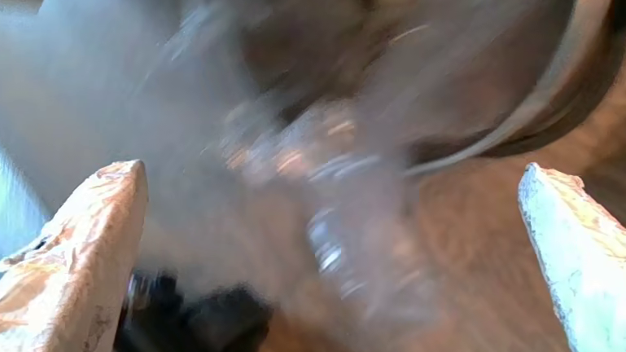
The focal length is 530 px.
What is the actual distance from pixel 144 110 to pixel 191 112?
0.09 meters

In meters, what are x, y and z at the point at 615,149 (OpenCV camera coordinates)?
(0.281, -0.024, 0.499)

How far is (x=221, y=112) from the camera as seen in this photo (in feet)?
2.35

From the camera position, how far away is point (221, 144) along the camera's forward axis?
0.72 meters

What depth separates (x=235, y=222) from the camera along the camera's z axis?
0.72m

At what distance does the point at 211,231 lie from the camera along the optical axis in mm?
742

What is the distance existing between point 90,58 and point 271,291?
46.3 cm

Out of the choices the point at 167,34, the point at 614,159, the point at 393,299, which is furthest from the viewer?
the point at 167,34

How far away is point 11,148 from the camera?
36.92 inches

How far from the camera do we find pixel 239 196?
71.1 cm

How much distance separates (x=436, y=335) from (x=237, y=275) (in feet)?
0.93

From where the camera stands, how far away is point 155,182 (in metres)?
0.78

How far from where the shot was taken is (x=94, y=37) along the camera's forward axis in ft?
2.65

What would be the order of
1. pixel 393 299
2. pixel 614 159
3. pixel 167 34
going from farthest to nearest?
pixel 167 34 > pixel 393 299 > pixel 614 159

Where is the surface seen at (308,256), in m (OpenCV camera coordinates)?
(-0.008, 0.103, 0.669)

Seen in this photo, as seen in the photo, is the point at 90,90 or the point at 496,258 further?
the point at 90,90

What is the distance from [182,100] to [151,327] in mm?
340

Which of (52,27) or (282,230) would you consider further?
(52,27)

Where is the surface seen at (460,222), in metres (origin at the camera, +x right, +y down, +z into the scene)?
(0.158, 0.050, 0.572)

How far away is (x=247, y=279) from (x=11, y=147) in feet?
1.79

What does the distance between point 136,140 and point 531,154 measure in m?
0.55

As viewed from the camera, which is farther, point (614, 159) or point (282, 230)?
point (282, 230)

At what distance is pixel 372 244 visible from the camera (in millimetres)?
625
